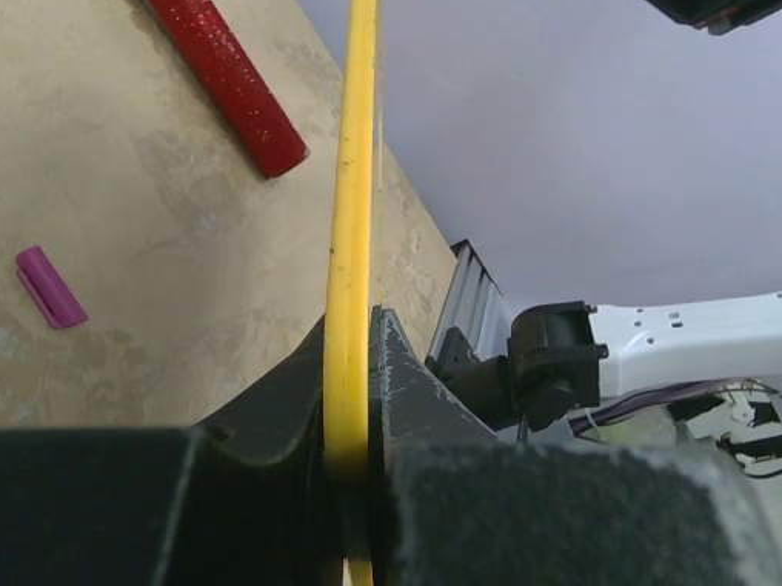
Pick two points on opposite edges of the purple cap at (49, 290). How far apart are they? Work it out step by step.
Physical size ≈ 4.1 cm
Edge pixels: (22, 251), (72, 325)
Size in the image = sqrt((72 - 22)^2 + (325 - 251)^2) = 89 px
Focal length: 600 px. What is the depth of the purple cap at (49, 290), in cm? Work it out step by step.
Depth = focal length * physical size / size in the image = 600 * 4.1 / 89 = 27.6 cm
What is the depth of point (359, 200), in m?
0.095
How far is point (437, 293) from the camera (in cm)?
68.1
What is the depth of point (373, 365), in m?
0.101
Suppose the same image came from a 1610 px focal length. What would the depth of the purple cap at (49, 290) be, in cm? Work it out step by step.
Depth = focal length * physical size / size in the image = 1610 * 4.1 / 89 = 74.2 cm
